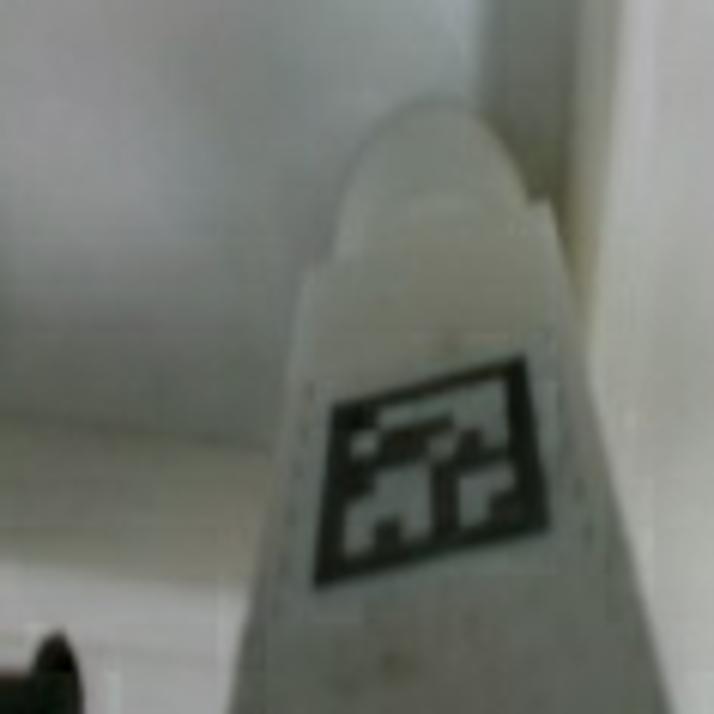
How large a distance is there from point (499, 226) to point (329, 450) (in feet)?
0.10

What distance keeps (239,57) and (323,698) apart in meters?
0.08

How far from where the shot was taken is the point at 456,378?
0.10 metres

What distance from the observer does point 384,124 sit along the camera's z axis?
145mm

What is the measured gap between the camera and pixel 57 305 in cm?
15.4

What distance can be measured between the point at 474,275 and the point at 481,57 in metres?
0.04

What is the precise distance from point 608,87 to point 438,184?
0.02m

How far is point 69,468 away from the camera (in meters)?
0.15

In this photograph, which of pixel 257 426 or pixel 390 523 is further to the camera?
pixel 257 426

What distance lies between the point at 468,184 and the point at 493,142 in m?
0.01

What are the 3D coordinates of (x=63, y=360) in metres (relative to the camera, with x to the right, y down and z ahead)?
(-0.046, 0.000, 0.156)

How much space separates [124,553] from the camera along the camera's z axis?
138mm

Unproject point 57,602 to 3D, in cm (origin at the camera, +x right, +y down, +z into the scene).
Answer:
(-4.1, 1.9, 13.7)

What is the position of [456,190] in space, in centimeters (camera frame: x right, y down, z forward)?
(1.3, -1.3, 12.8)

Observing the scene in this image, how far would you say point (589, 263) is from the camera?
0.12 meters

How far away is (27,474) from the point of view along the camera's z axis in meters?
0.15

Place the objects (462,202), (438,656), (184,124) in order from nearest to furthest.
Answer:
(438,656), (462,202), (184,124)

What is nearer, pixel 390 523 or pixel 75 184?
pixel 390 523

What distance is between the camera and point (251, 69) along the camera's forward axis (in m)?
0.14

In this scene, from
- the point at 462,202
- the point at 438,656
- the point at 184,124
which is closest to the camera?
the point at 438,656

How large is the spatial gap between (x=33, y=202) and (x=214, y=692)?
51mm

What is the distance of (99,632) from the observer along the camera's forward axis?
0.14m
